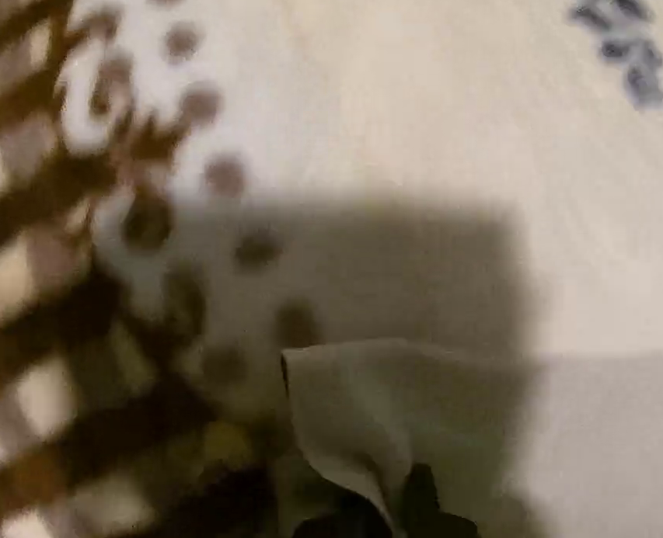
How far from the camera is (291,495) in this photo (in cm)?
11.7

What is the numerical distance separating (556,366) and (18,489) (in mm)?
164

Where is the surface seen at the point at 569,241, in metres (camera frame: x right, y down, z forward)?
(0.068, -0.010, 0.125)

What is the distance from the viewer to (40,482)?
10.8 cm

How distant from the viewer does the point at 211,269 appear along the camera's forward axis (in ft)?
0.39

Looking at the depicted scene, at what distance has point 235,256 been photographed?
0.12m

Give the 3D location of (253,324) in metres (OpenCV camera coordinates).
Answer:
(-0.020, 0.014, 0.119)

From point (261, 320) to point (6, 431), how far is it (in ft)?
0.27

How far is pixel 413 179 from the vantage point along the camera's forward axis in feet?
0.40

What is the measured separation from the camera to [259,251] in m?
0.12

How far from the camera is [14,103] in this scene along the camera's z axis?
0.363ft

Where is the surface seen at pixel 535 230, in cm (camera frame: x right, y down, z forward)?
(5.6, -1.2, 12.5)

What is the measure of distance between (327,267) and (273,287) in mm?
15

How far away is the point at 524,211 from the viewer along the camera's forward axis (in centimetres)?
12.4

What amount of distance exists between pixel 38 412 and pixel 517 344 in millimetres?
136

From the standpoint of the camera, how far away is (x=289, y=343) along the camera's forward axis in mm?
120
